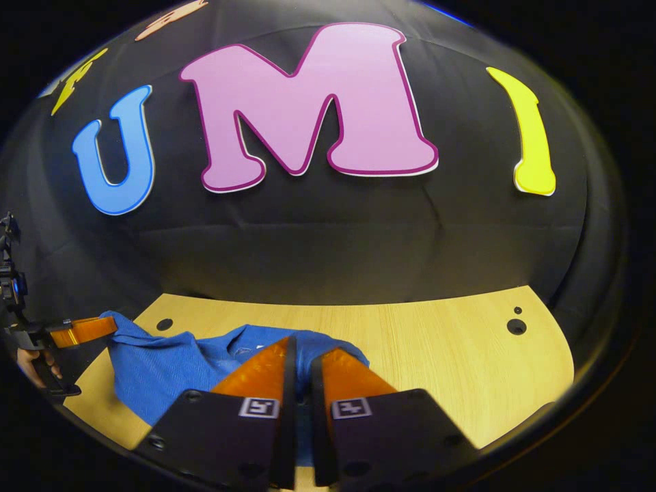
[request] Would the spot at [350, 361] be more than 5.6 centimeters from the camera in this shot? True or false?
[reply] true
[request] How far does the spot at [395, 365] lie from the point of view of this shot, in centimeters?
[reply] The spot at [395, 365] sits about 30.1 centimeters away.
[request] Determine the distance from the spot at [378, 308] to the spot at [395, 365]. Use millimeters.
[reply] It's about 162 millimeters.
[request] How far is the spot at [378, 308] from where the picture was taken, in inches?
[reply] Looks like 17.6 inches.
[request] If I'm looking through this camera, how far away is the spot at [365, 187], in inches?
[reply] 11.9 inches.
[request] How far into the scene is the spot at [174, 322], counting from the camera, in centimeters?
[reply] 42.2 centimeters or so.
